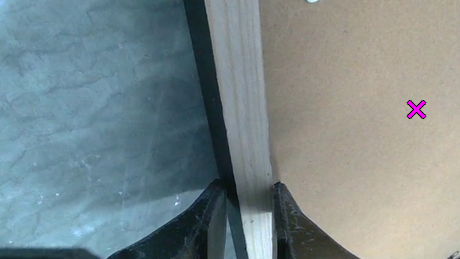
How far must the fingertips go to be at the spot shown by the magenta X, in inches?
about 3.9 inches

